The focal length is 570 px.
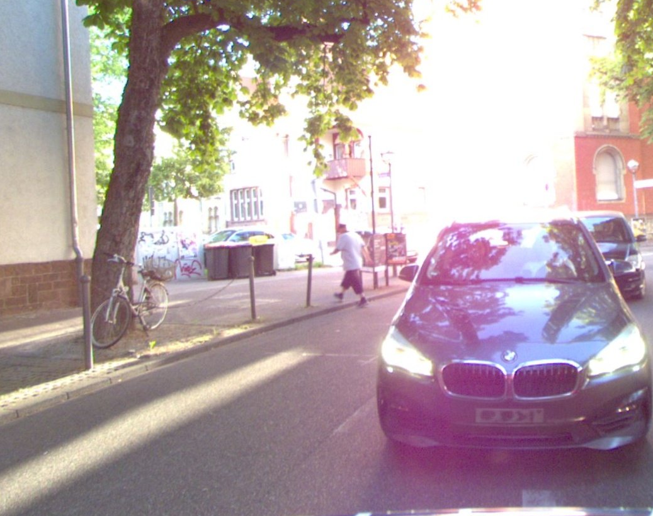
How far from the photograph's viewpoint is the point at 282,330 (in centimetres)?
957

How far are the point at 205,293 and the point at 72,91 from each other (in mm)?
5288

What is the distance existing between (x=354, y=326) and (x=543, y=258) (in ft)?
17.2

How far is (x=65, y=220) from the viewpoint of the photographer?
490 inches

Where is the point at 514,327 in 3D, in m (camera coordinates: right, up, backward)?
(1.27, -0.47, -3.64)

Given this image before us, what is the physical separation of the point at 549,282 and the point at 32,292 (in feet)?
33.0

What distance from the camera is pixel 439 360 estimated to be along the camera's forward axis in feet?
11.2

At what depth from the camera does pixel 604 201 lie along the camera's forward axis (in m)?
25.0

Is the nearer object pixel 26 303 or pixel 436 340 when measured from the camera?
pixel 436 340

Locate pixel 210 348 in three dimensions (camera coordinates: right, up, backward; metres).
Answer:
(-1.44, -1.22, -8.63)

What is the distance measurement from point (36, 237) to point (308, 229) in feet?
108

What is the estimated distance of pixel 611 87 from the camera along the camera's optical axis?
21.6 m

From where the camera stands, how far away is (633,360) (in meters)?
3.20

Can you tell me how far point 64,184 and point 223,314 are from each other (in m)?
3.91

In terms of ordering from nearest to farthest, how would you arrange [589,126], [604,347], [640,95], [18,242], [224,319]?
[604,347] → [224,319] → [18,242] → [640,95] → [589,126]

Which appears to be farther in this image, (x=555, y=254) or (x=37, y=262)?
(x=37, y=262)

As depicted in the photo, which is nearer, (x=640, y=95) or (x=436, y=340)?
(x=436, y=340)

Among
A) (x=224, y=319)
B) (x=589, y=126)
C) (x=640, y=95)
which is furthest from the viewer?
(x=589, y=126)

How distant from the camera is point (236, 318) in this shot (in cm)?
1102

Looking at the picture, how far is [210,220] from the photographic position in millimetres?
53570

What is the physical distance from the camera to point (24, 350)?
9521 millimetres

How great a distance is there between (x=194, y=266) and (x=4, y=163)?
8.26 metres

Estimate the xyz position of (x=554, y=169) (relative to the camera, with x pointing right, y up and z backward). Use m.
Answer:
(10.88, 4.14, -25.30)
